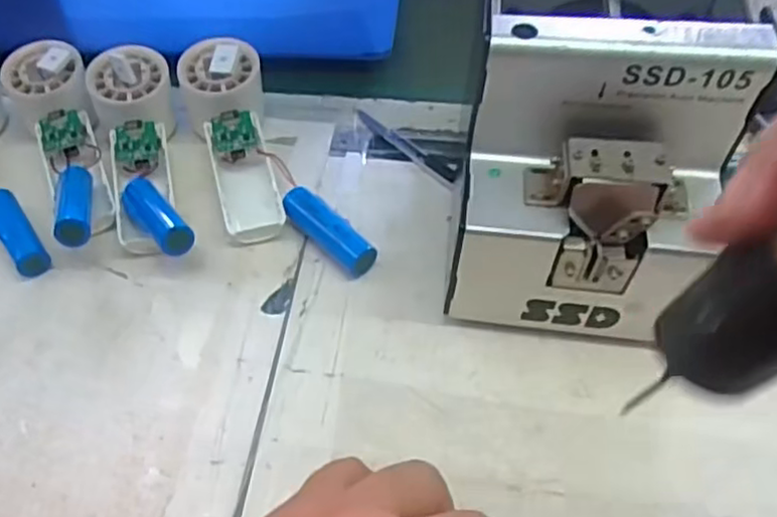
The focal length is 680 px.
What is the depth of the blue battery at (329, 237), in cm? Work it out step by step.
Opposite edges: (285, 193), (369, 268)
Actual size ≈ 7.2 cm
Size in the image = √((369 − 285)² + (268 − 193)²) = 113 px
Depth = focal length × actual size ÷ size in the image = 680 × 7.2 ÷ 113 = 43.3 cm
